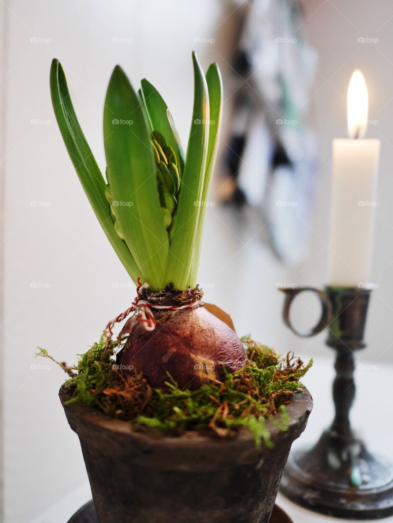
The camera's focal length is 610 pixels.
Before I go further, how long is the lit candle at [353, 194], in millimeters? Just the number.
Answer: 120
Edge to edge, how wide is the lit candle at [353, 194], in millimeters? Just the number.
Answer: 24
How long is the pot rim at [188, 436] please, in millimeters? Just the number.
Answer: 89
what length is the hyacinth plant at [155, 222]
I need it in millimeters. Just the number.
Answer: 141
